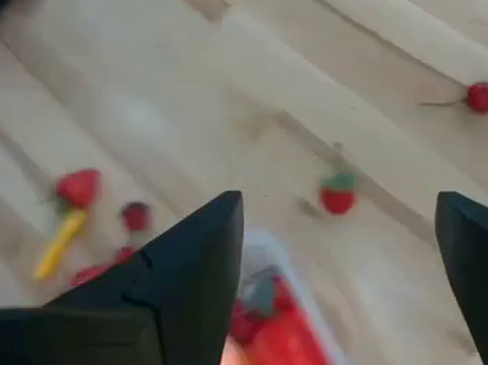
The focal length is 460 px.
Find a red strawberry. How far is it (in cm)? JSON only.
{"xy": [77, 185], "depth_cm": 37.4}
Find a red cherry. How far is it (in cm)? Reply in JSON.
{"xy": [483, 92], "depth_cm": 32.4}
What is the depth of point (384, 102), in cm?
35.5
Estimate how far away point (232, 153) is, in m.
0.37
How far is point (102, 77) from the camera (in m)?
0.41
